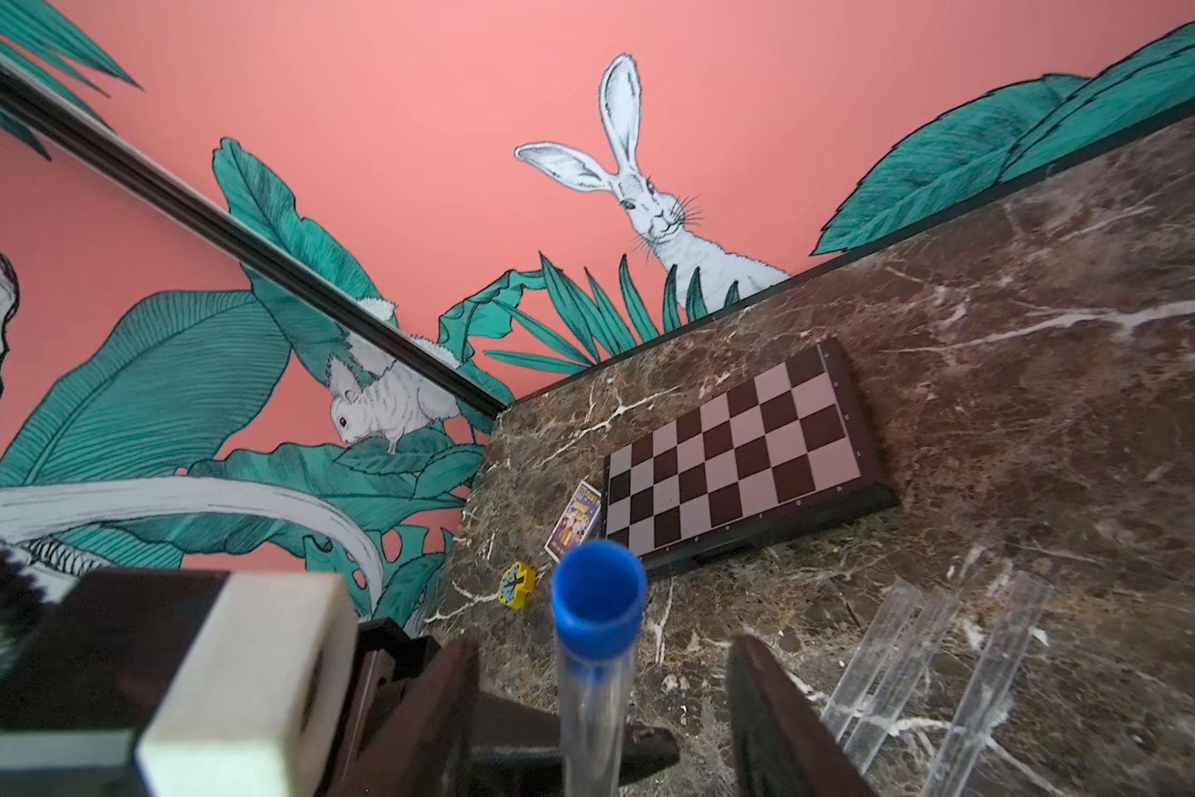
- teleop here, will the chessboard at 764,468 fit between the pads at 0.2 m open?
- Yes
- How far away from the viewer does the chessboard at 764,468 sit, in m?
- ~0.416 m
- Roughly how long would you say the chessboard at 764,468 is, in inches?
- ~10.5 in
